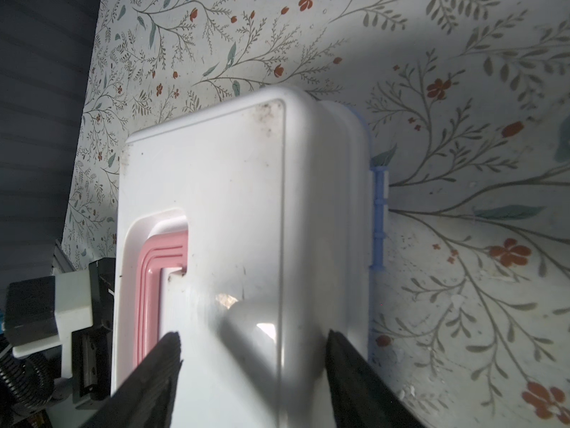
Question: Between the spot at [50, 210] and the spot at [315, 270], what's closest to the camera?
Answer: The spot at [315, 270].

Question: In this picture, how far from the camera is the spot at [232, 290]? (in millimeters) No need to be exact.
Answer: ~102 millimeters.

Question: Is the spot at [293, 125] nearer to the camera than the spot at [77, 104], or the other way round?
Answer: The spot at [293, 125].

